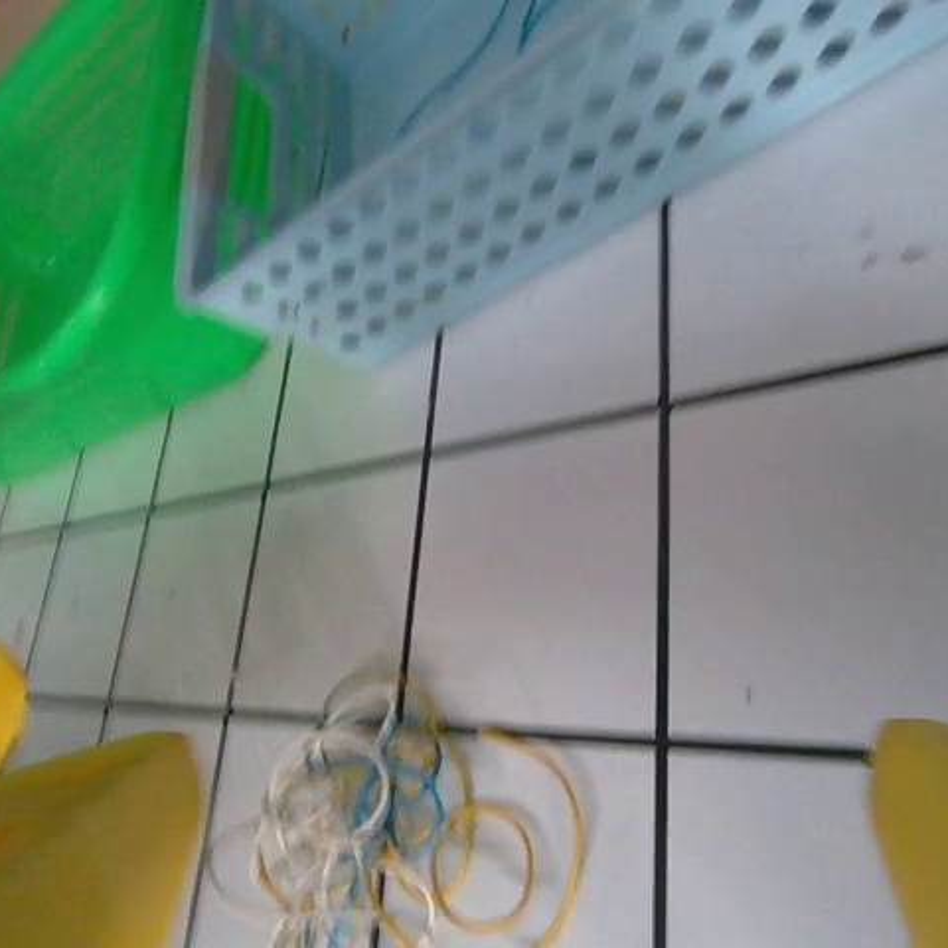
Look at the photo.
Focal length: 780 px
Q1. Operator question: is the light blue basket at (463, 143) on the right of the gripper? (yes/no)
A1. no

Q2. To aim at the light blue basket, must I shift up or down in what my camera sees?
A2. up

Q3. How much more forward travel do the fingers need to be level with the light blue basket?
A3. approximately 177 mm

